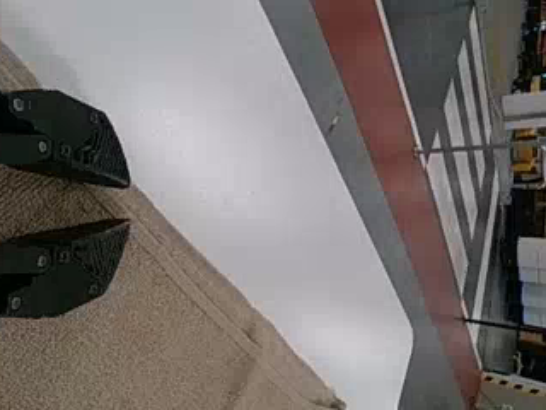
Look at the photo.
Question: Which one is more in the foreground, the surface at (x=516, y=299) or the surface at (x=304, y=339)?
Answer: The surface at (x=304, y=339).

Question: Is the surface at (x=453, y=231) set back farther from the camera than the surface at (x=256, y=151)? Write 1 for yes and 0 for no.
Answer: 1

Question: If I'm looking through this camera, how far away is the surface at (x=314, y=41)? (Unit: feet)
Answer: 6.3 feet.

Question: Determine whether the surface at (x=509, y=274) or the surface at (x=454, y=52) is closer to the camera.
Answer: The surface at (x=454, y=52).

